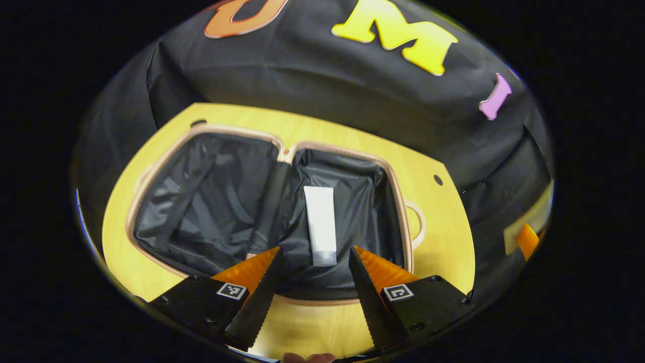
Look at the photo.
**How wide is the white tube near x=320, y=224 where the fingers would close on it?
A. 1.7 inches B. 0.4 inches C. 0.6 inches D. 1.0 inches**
A. 1.7 inches

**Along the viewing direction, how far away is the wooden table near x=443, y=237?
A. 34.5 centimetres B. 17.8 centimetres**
A. 34.5 centimetres

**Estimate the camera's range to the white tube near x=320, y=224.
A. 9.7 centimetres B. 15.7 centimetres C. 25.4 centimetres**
C. 25.4 centimetres

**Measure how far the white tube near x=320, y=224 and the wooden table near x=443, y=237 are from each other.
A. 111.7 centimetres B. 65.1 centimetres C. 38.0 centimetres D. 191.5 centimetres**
C. 38.0 centimetres

